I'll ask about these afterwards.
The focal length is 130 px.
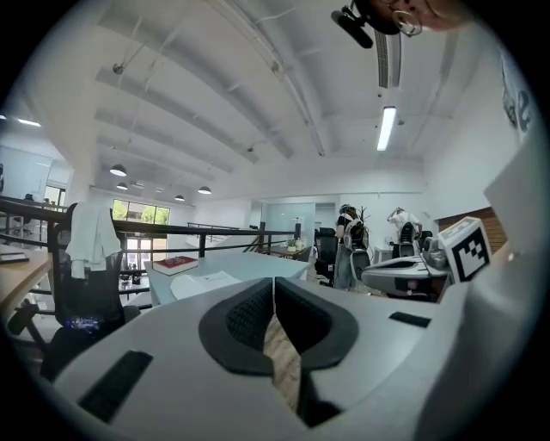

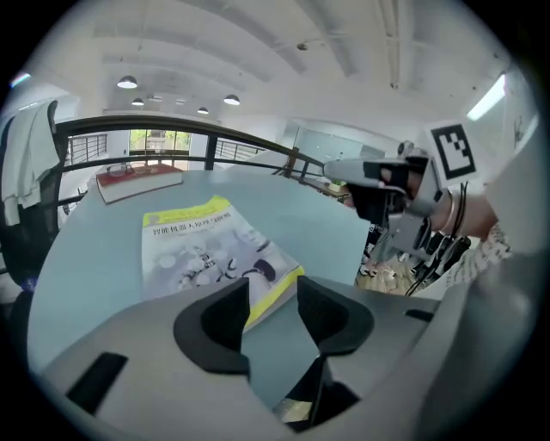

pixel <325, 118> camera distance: 2.92 meters
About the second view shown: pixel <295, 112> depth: 3.36 meters
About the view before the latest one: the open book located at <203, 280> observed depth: 0.61 meters
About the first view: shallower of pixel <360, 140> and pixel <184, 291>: pixel <184, 291>
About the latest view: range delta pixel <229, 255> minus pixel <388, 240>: -0.87 meters
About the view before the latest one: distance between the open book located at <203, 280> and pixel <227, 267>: 0.31 meters
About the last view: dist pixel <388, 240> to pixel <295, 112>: 4.17 meters
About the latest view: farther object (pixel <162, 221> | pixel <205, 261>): pixel <162, 221>
